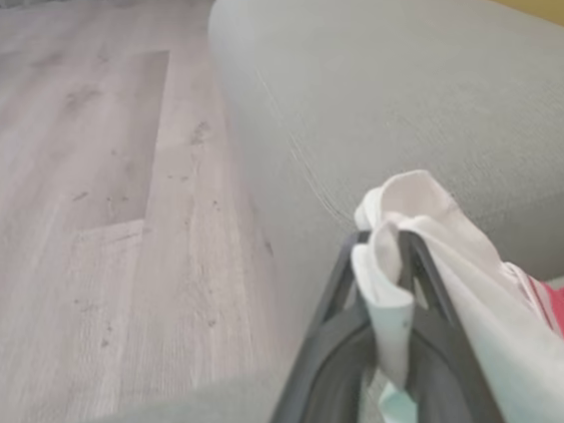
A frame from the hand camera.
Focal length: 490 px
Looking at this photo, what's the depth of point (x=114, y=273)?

93.9 cm

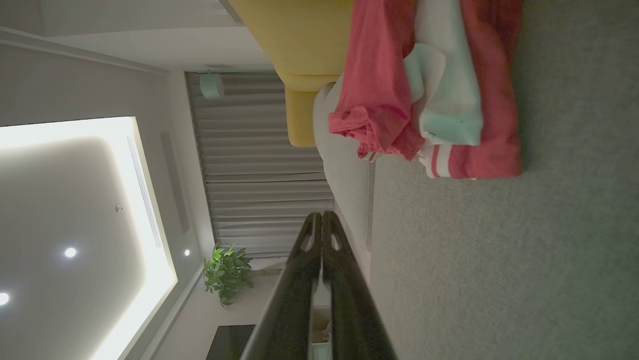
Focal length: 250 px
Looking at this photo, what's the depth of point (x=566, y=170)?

10.2 cm

